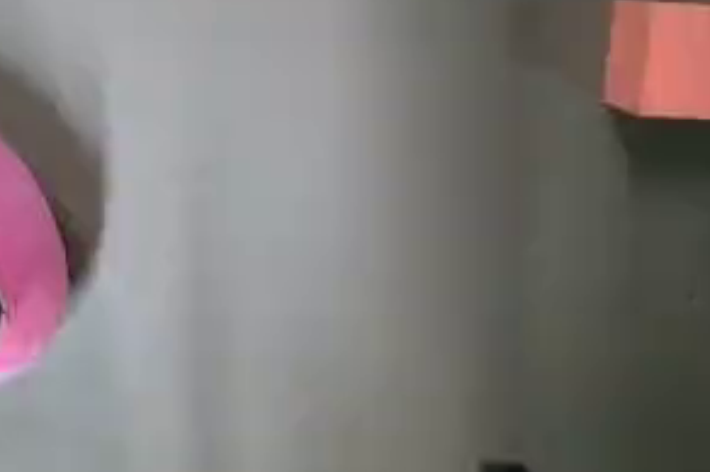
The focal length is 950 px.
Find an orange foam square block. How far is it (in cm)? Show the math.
Location: (679, 59)
Opposite edges: (682, 117), (689, 3)
Apparent size = √((689 - 682)² + (117 - 3)²) = 114 px
Real size ≈ 6.2 cm
Depth = focal length × real size / apparent size = 950 × 6.2 / 114 = 51.7 cm
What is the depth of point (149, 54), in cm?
56.3
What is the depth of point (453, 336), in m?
0.602
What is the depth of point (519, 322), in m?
0.599
